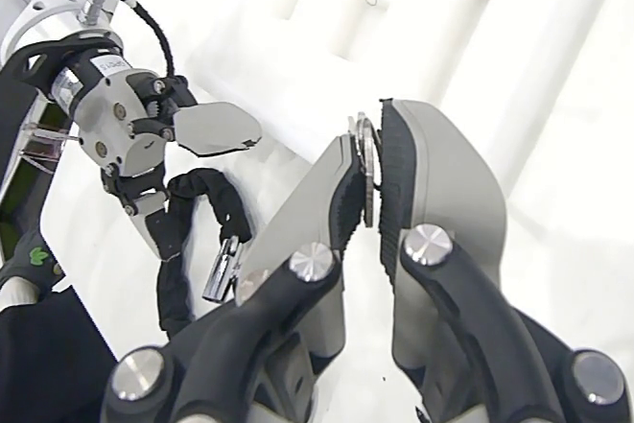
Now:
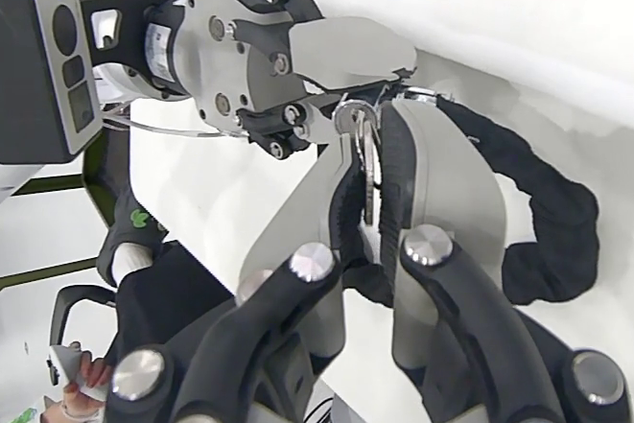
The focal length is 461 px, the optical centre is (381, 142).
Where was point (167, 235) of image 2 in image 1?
[63, 279]
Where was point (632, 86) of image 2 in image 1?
hidden
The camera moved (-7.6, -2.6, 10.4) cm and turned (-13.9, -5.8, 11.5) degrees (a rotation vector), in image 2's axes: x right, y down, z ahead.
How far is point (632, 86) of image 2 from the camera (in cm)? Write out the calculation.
In image 1: hidden, so can't triangulate
Depth ≈ 17.6 cm
